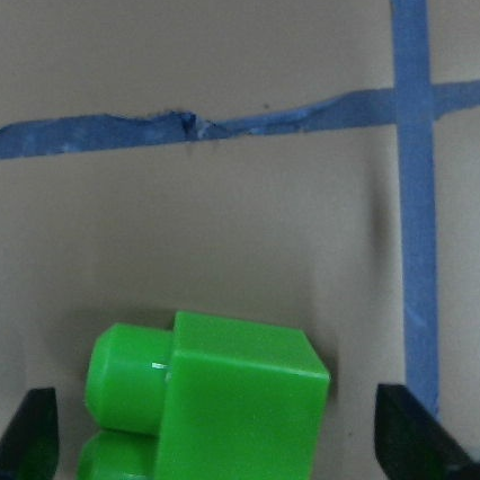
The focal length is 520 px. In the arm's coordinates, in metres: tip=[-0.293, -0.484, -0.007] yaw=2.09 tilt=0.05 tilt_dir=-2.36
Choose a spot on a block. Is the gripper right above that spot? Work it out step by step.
Block: pixel (206, 401)
Where the gripper would land: (213, 398)
Gap right in the image ~ -0.003 m
Gap up in the image ~ 0.015 m
Image right, in the arm's axes = (cos(yaw), sin(yaw)) = (cos(2.09), sin(2.09)) = (-0.496, 0.868)
Image up, in the arm's axes = (-sin(yaw), cos(yaw)) = (-0.868, -0.496)
Move = gap right * image right + gap up * image up = -0.003 * (-0.496, 0.868) + 0.015 * (-0.868, -0.496) = (-0.012, -0.010) m
New position = tip + move = (-0.293, -0.484) + (-0.012, -0.010) = (-0.305, -0.494) m
Length of the move = sqrt((-0.012)**2 + (-0.010)**2) = 0.016 m
Lined up (within 0.02 m)? 0.016 < 0.02, so yes
